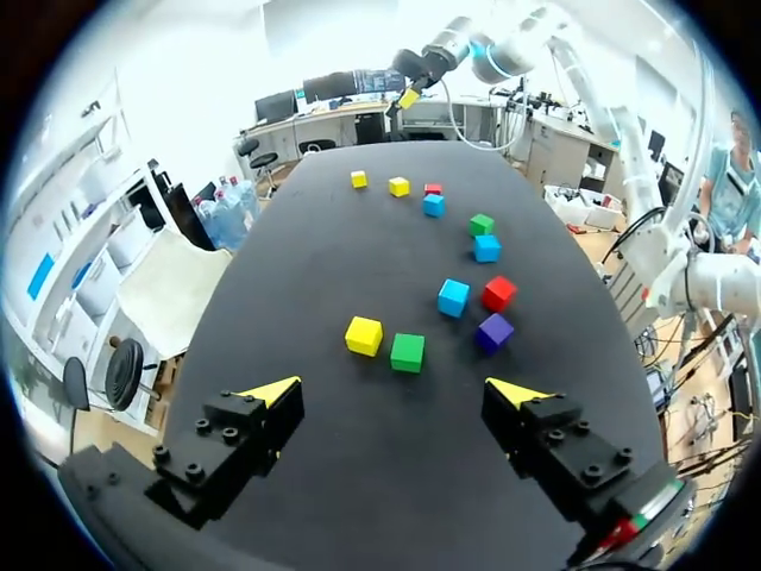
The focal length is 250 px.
Input: If this image were projected onto a thin translucent screen, which side of the purple cube at (492, 333) would the yellow cube at (363, 336) seem to be on, right or left, to someone standing behind the screen?
Output: right
Input: A person stands in front of the camera, facing it. Which of their hands, left or right, is farther from the red cube at (501, 290)?
Output: right
